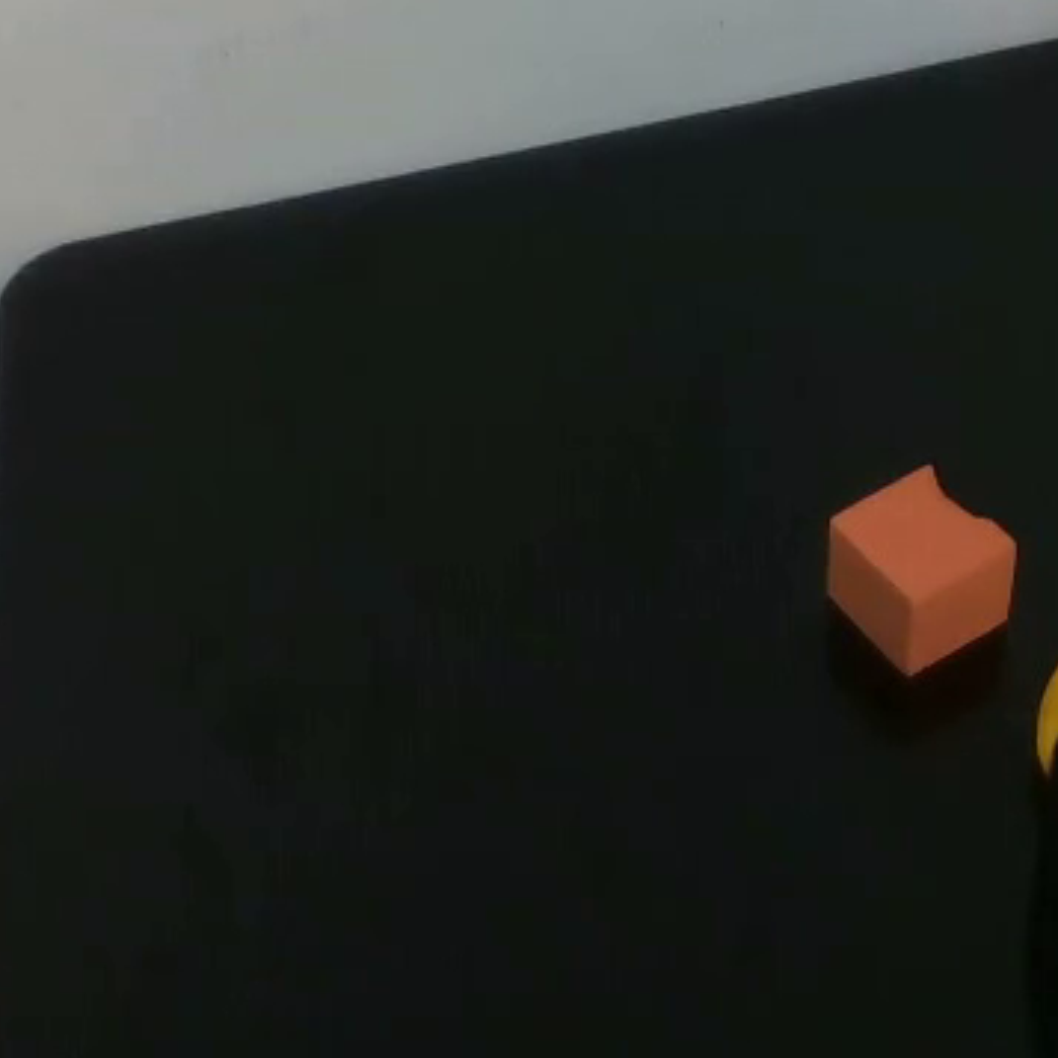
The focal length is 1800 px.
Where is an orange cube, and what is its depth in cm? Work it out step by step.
Position in the image: (917, 567)
Opposite edges: (856, 505), (984, 633)
Apparent size = sqrt((984 - 856)**2 + (633 - 505)**2) = 181 px
Actual size ~ 5.3 cm
Distance from the camera = focal length * actual size / apparent size = 1800 * 5.3 / 181 = 52.7 cm
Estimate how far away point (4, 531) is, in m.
0.620
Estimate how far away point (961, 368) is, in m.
0.624
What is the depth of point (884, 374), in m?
0.626
